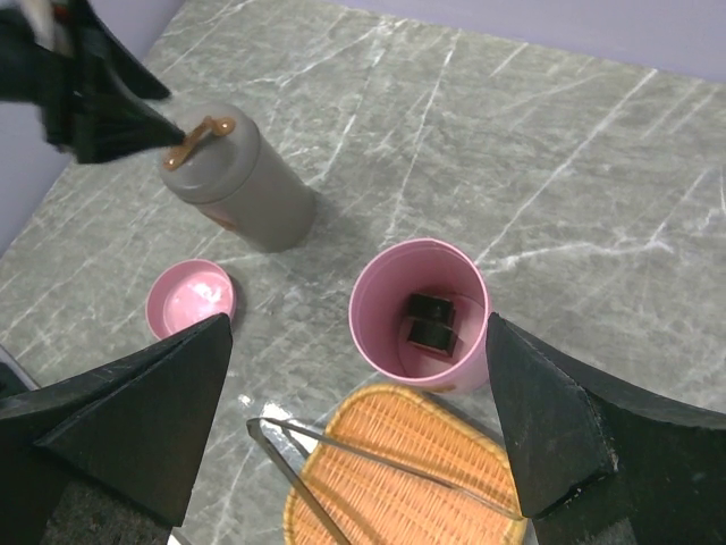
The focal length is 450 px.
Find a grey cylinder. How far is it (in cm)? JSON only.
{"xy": [233, 176], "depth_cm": 42.5}
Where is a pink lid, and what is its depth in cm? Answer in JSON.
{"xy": [195, 290], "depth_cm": 57.2}
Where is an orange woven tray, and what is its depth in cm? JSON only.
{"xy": [379, 504], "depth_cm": 42.5}
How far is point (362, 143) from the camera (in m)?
0.581
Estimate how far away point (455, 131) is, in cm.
54.4
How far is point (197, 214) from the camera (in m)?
0.630
